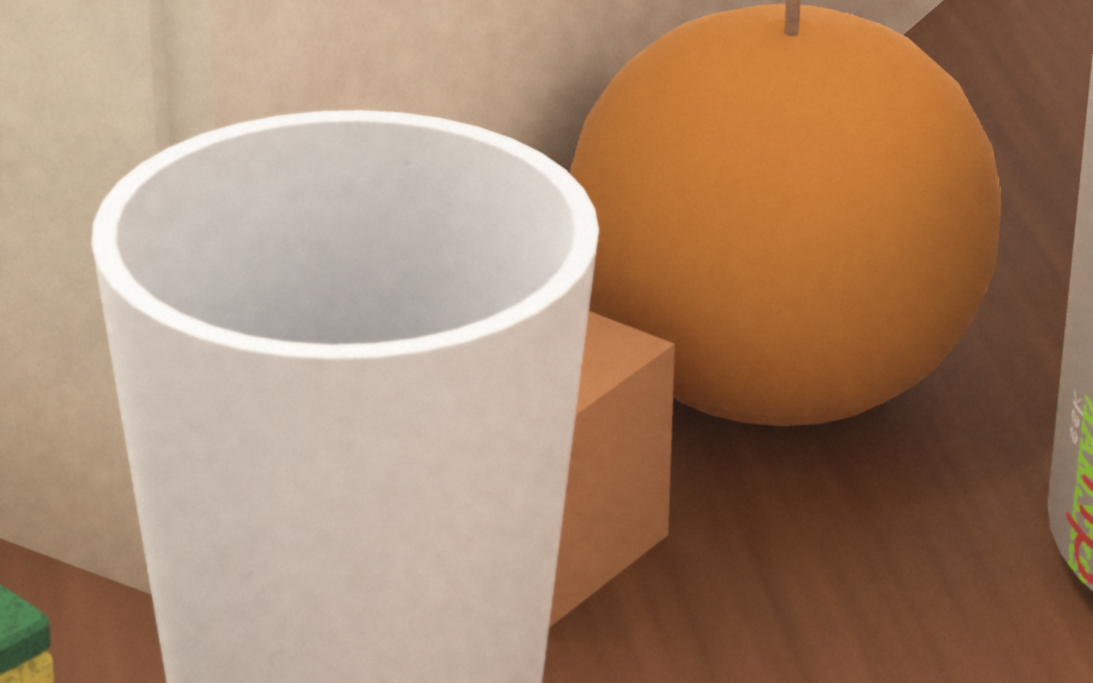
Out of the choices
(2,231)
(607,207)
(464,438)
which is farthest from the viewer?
(607,207)

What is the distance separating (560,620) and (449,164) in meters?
0.113

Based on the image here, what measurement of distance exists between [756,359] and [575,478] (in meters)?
0.046

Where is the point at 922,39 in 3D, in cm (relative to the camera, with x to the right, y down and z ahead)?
(8.1, -6.5, 76.7)

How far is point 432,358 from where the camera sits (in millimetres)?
443

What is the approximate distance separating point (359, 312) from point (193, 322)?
6.3 cm

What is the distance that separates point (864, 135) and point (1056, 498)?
0.068 metres

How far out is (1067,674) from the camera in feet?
1.867

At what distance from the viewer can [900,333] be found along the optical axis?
0.599 m

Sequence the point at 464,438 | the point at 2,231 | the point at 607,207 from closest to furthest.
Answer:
the point at 464,438
the point at 2,231
the point at 607,207

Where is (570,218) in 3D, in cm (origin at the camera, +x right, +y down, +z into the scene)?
(0.3, -1.7, 47.4)

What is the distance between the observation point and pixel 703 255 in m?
0.592

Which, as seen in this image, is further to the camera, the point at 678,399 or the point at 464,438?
the point at 678,399

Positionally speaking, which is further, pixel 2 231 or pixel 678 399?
pixel 678 399

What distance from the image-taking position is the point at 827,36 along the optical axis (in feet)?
1.991

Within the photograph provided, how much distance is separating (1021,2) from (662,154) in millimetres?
210

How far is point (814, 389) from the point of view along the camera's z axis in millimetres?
603

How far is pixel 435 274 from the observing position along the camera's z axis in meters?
0.502

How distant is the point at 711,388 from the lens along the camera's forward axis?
0.607 meters

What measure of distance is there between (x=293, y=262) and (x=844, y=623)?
5.08 inches

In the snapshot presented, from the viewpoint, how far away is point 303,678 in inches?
18.57

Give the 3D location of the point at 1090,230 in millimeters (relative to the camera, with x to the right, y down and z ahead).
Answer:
(86, -18, 559)
